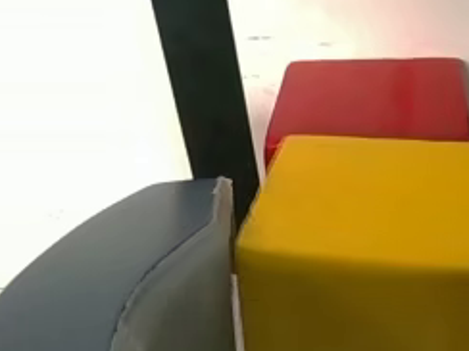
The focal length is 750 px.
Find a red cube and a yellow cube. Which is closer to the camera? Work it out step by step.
Red cube: pixel (393, 100), depth ≈ 15.7 cm
Yellow cube: pixel (375, 240), depth ≈ 11.0 cm
Depths: 11.0 < 15.7
Closer to the camera: yellow cube
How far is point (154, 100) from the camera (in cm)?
19.1
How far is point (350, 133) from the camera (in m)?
0.150
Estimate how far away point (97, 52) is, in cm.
18.6
